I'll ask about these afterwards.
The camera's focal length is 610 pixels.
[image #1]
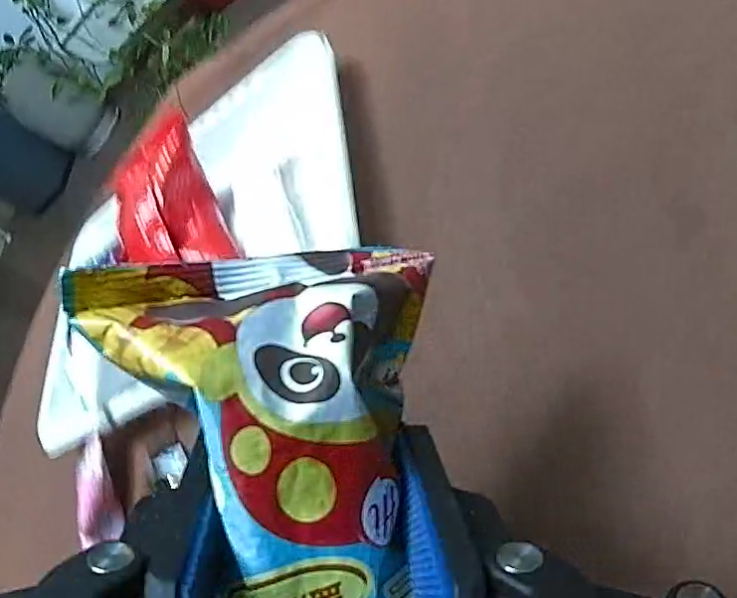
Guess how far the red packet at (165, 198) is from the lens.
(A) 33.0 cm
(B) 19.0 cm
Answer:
A
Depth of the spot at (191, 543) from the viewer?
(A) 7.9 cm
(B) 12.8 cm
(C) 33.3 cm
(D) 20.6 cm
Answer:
A
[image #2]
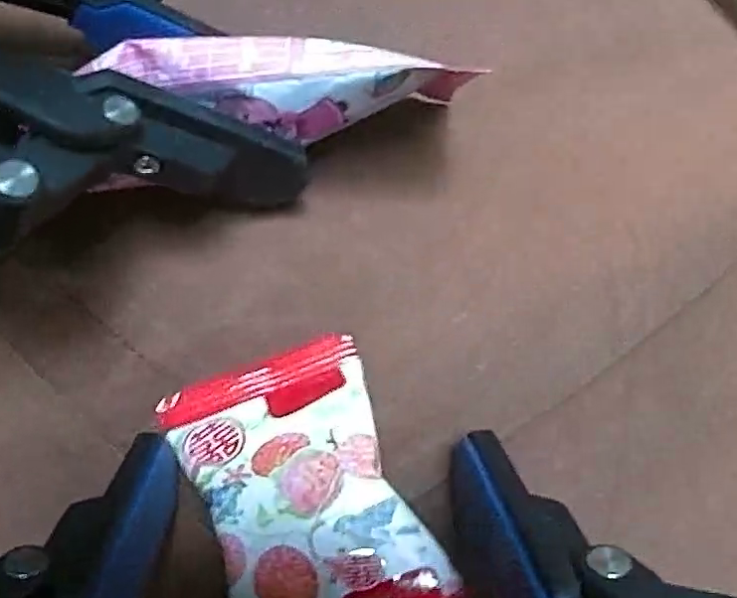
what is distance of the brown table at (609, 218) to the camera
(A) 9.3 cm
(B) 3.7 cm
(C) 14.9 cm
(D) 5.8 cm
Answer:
C
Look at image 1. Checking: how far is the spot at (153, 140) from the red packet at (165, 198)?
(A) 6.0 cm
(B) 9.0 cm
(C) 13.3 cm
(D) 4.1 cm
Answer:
D
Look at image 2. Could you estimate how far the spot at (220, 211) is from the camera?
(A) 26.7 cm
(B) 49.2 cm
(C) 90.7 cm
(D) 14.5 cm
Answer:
D
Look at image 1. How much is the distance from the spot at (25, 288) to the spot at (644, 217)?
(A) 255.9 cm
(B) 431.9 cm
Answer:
A
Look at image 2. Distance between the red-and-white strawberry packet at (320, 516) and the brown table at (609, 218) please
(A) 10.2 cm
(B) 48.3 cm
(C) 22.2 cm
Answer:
A
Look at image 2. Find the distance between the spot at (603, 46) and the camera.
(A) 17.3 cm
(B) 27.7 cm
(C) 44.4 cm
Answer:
A
